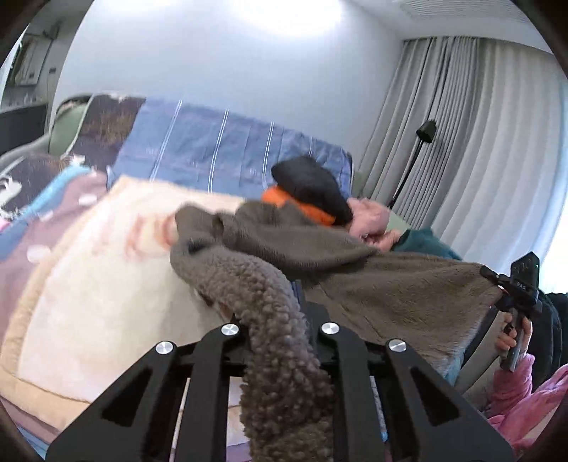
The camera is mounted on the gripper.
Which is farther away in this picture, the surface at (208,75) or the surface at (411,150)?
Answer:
The surface at (411,150)
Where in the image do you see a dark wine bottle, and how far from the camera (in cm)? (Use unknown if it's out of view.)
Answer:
unknown
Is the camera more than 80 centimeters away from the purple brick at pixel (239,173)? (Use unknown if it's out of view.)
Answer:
unknown
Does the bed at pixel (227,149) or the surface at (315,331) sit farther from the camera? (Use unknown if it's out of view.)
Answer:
The bed at pixel (227,149)
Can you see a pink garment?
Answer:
Yes
